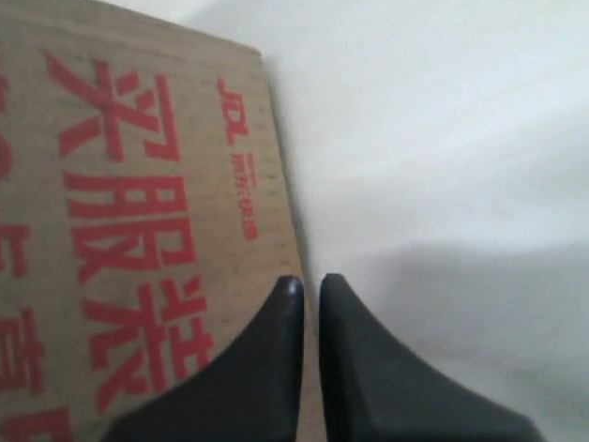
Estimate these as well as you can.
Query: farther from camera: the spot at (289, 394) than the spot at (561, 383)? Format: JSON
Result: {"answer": false}
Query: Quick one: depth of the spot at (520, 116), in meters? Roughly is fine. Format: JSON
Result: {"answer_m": 0.15}
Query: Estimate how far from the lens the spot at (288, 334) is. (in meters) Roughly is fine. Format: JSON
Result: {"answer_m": 0.09}
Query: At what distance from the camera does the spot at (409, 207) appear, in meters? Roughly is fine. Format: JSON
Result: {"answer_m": 0.17}
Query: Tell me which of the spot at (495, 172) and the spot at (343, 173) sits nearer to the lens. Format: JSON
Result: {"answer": "spot at (495, 172)"}
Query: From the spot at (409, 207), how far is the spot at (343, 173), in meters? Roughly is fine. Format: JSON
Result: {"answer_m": 0.03}
